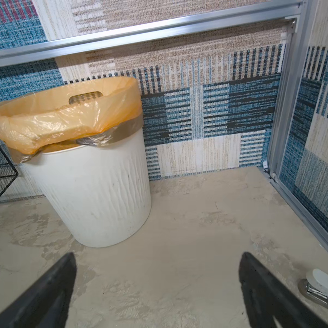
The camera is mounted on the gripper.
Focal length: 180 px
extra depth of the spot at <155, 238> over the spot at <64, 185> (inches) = 4.6
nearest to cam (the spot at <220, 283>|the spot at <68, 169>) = spot at <68, 169>
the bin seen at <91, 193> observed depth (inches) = 12.9
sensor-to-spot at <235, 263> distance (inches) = 14.1
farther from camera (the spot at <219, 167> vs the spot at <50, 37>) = spot at <219, 167>
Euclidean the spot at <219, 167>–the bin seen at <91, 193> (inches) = 16.4
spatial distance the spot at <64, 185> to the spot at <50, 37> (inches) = 13.1
